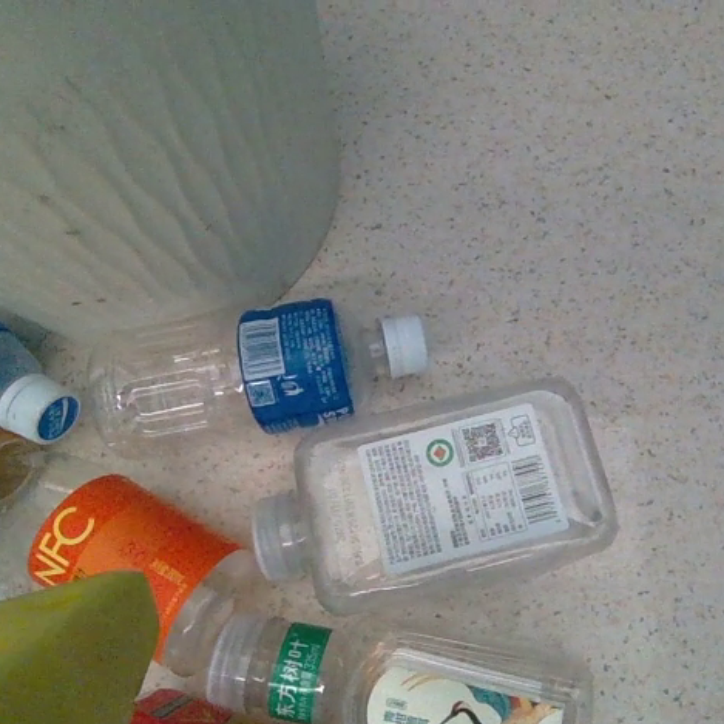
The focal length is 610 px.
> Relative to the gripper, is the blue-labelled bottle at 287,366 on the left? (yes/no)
Yes.
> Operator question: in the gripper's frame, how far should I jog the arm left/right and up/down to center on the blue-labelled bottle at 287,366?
Go 7.3 cm to the left and 4.7 cm down.
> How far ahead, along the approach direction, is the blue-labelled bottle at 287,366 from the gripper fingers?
Estimated 18.4 cm.
